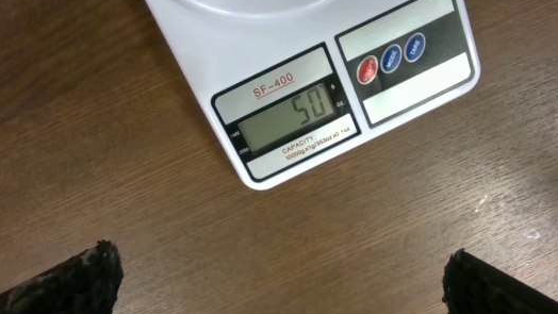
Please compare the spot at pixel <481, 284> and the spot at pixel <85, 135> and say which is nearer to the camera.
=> the spot at pixel <481, 284>
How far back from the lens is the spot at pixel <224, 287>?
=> 22.7 centimetres
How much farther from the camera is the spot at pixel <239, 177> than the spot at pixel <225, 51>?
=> 3.8 centimetres
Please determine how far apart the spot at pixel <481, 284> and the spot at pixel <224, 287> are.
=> 17.6 centimetres
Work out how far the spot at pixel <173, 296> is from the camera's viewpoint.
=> 22.6 centimetres
